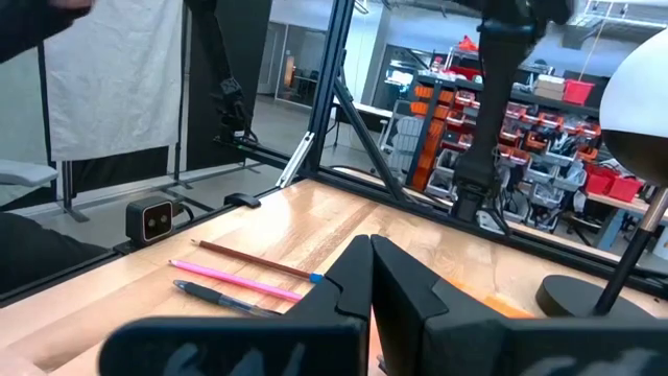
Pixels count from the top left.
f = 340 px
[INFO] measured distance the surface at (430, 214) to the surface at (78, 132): 74.0 inches
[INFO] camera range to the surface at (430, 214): 27.6 inches
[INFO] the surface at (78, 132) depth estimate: 68.5 inches
